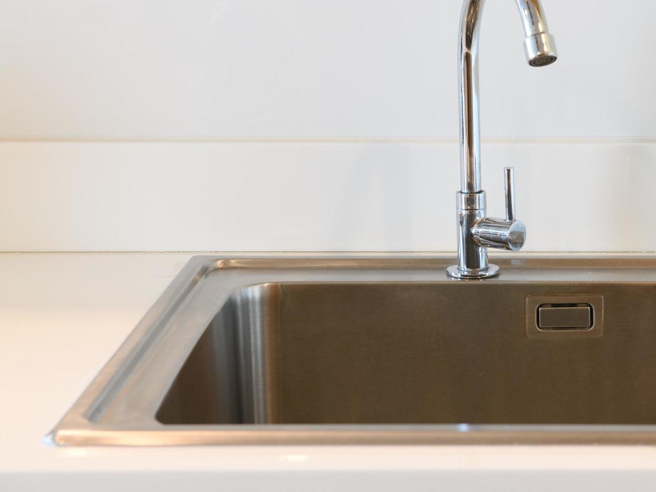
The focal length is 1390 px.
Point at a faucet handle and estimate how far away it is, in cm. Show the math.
Pixel: (502, 227)
Opposite edges: (495, 248), (512, 169)
Size in the image = √((512 − 495)² + (248 − 169)²) = 81 px
Actual size ≈ 7.6 cm
Distance from the camera = focal length × actual size ÷ size in the image = 1390 × 7.6 ÷ 81 = 130.4 cm
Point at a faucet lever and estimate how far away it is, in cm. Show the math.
Pixel: (510, 193)
Opposite edges: (508, 167), (511, 220)
Size in the image = √((511 − 508)² + (220 − 167)²) = 53 px
Actual size ≈ 5.0 cm
Distance from the camera = focal length × actual size ÷ size in the image = 1390 × 5.0 ÷ 53 = 131.1 cm
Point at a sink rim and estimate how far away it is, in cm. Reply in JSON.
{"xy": [486, 434], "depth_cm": 102.0}
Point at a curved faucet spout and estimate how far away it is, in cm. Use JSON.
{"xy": [470, 115], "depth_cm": 130.8}
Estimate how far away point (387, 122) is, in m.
1.43
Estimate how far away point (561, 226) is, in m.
1.43
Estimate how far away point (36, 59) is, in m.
1.43
